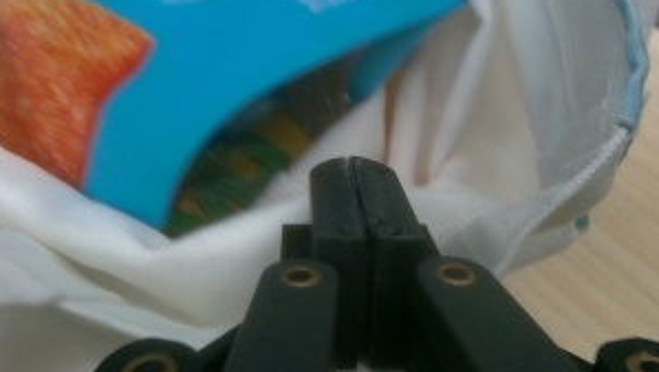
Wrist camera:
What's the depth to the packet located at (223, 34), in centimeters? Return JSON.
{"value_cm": 11.5}
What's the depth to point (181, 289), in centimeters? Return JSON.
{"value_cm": 8.8}
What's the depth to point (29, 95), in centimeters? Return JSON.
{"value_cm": 12.0}
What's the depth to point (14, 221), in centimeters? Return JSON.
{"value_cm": 8.2}
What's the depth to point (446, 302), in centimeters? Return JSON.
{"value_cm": 6.5}
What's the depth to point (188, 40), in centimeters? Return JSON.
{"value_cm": 11.6}
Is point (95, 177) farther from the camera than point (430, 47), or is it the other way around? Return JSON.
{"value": "point (430, 47)"}
